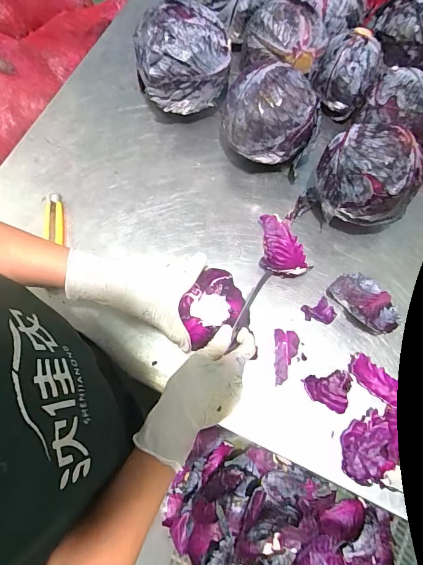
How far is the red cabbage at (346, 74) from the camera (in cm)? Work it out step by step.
Opposite edges: (371, 31), (323, 109)
Real size ~ 15.4 cm
Size in the image = sqrt((371 - 323)**2 + (109 - 31)**2) = 92 px
Focal length ~ 350 px
Distance = focal length * real size / size in the image = 350 * 15.4 / 92 = 58.6 cm
